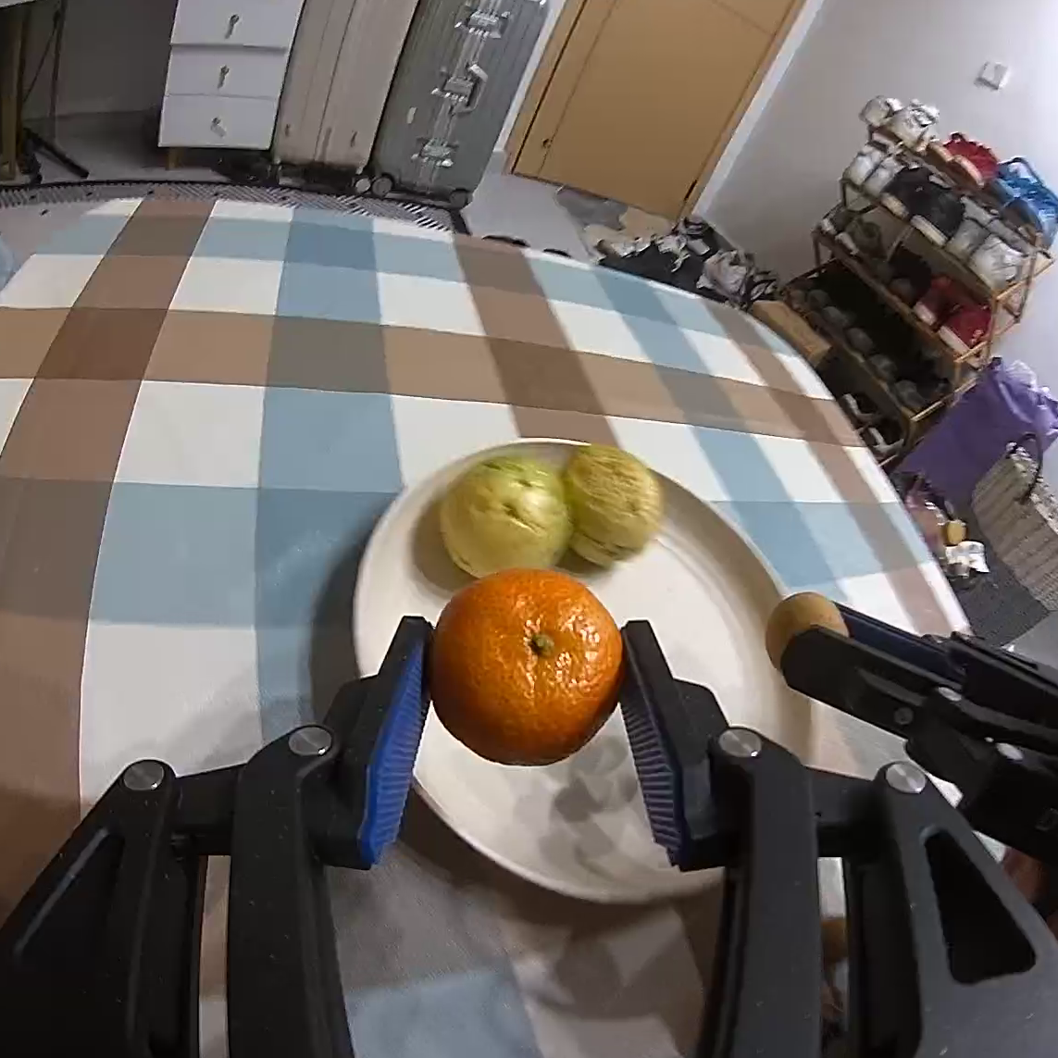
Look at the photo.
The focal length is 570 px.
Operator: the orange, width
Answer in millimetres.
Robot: 36
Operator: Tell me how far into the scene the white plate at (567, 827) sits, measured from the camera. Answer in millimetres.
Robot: 171
